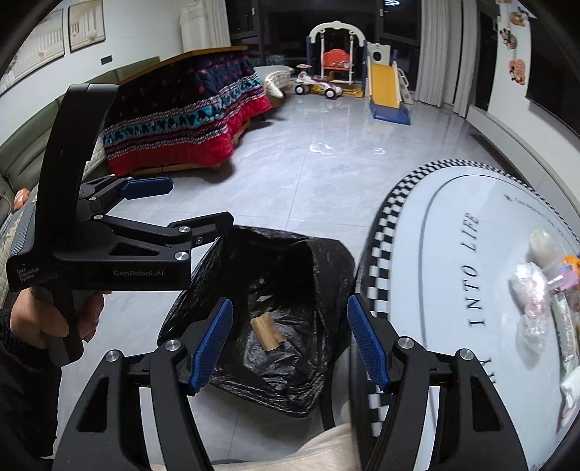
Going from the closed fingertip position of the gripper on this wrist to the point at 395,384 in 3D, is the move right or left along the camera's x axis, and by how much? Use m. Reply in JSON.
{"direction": "right", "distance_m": 0.035}

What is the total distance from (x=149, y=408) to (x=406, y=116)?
2.545 metres

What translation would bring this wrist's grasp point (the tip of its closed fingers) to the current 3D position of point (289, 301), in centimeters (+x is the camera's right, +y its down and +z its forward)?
(-0.4, 11.7, 46.2)

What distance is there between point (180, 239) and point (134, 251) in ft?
0.092

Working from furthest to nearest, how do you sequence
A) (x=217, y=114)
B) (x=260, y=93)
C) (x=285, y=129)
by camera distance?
(x=285, y=129)
(x=260, y=93)
(x=217, y=114)

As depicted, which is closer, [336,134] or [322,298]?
[322,298]

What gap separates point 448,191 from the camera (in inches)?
11.21

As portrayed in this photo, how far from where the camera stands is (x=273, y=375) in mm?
476

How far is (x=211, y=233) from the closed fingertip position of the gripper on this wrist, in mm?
68

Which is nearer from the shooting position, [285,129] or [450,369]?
[450,369]

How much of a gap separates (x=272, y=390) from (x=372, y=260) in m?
0.283

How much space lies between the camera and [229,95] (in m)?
1.006

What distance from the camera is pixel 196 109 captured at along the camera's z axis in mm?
778

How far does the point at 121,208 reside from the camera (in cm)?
99.2

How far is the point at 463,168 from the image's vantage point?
1.108 feet

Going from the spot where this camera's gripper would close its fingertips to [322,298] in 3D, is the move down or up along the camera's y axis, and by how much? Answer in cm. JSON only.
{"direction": "down", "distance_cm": 5.3}

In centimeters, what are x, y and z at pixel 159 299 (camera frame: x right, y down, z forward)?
(-43.7, 18.3, 63.5)

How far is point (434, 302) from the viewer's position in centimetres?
17.5

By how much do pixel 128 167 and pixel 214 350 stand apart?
1.422m

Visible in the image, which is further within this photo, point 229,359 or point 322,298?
point 229,359

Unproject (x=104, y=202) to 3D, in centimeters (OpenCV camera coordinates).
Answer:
(-14.9, -3.4, 13.1)

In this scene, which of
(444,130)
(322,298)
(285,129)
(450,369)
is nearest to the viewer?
(450,369)

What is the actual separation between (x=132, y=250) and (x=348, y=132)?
63.50 inches

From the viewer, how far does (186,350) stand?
0.235ft

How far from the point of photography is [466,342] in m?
0.144

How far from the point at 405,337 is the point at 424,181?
314 millimetres

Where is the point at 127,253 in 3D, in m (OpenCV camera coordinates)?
(-0.087, 0.005, 0.096)
